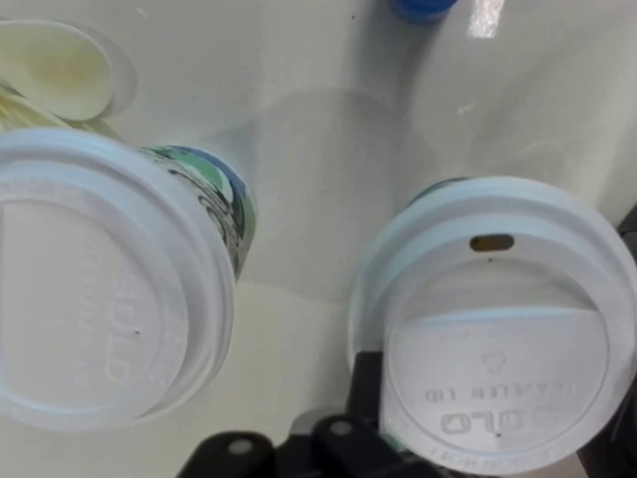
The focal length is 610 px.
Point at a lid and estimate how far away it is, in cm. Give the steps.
Pixel: (70, 299)
Opposite edges: (71, 132), (71, 430)
Apparent size = 430 − 132 = 298 px
Real size ≈ 8.4 cm
Depth = focal length × real size ÷ apparent size = 610 × 8.4 ÷ 298 = 17.2 cm
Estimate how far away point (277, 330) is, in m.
0.306
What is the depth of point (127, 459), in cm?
33.3
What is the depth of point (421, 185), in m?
0.281
